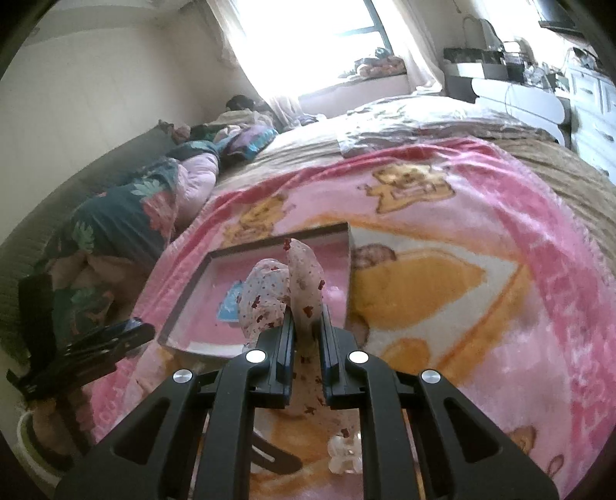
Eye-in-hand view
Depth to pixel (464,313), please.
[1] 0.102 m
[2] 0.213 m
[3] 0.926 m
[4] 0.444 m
2
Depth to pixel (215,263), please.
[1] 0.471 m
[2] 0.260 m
1
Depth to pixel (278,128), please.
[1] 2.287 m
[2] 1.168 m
1
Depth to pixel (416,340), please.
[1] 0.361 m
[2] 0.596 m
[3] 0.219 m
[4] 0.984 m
3
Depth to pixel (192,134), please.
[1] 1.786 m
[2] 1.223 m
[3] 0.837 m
1
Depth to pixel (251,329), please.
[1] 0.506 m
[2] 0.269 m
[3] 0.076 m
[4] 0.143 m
4
